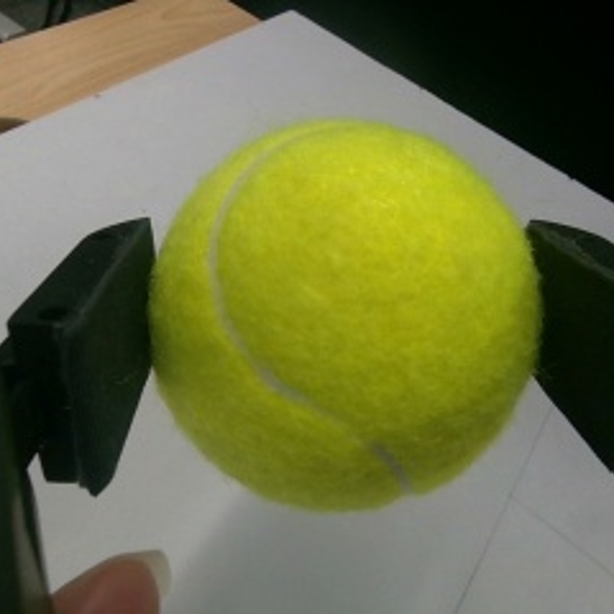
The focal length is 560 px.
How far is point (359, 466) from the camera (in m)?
0.090
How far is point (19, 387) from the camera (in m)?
0.076
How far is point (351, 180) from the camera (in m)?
0.090
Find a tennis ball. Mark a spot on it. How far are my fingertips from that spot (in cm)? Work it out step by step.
Where the fingertips would meet: at (326, 282), depth ≈ 10.8 cm
Tennis ball: at (346, 313), depth ≈ 8.5 cm
Forward = object depth - fingertip depth = 8.5 - 10.8 = -2.3 cm
Right of the fingertips ≈ 0.2 cm
Down from the fingertips ≈ 0.6 cm
Straight-line distance = √(forward² + right² + down²) = √((-2.3)² + 0.2² + 0.6²) = 2.4 cm
